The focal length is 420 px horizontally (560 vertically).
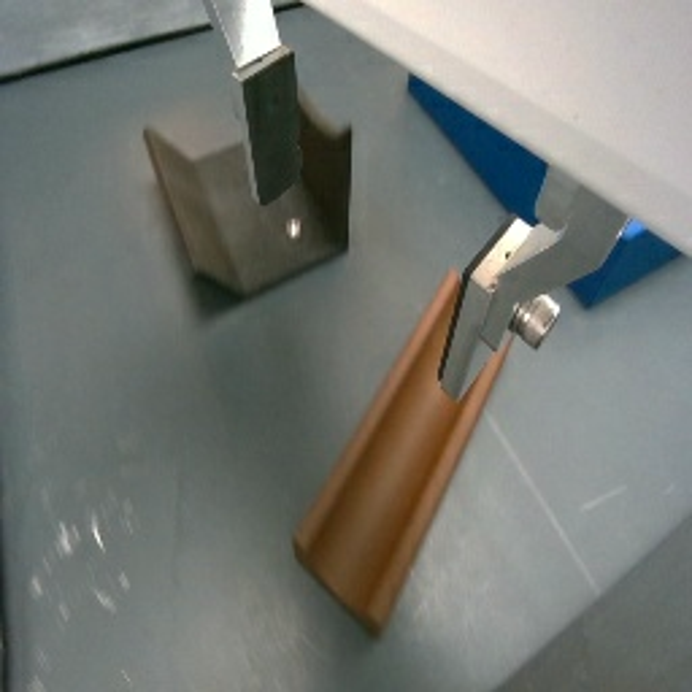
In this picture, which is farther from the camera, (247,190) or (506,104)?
(247,190)

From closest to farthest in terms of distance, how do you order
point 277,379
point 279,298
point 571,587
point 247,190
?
point 571,587
point 277,379
point 279,298
point 247,190

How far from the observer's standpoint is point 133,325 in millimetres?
267

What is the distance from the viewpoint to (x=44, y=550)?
205mm

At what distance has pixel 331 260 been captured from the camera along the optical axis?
0.297 metres

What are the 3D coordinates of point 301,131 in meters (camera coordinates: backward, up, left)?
(-0.298, 0.114, 0.026)

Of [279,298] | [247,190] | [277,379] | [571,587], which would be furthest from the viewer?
[247,190]

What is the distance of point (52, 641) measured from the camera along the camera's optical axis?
187mm

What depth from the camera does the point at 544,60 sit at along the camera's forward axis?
0.064m

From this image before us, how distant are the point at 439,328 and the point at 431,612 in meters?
0.113

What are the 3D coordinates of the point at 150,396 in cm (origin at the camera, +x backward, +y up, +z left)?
(-24.5, -2.2, 11.0)

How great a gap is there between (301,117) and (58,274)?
7.30 inches

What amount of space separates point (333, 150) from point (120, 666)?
230 millimetres

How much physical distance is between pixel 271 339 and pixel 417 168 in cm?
17.1

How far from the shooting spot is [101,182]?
1.086 ft

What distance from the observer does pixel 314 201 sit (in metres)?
0.313

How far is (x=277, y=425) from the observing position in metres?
0.238

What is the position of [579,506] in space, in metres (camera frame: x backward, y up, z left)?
(-0.220, -0.064, -0.127)

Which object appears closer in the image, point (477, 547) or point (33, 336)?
point (477, 547)

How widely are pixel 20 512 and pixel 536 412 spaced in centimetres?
28.2

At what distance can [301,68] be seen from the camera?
0.414 meters

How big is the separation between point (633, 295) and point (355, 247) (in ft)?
0.636

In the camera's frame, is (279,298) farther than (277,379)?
Yes
